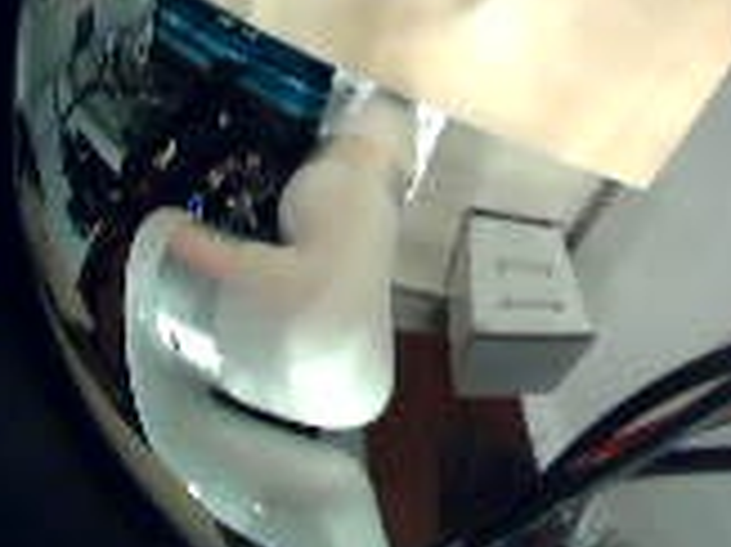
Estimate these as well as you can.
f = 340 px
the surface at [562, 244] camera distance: 1183 mm
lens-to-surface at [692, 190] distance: 592 mm
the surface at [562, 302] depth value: 1052 mm
